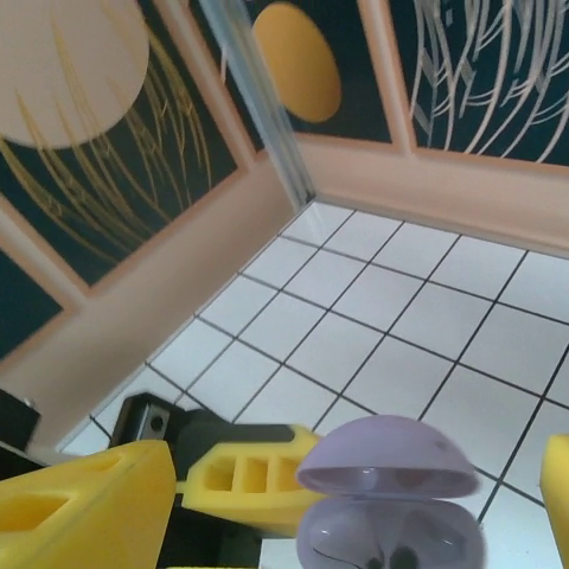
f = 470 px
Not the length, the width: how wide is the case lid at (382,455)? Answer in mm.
21 millimetres

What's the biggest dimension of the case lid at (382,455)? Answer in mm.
40 millimetres

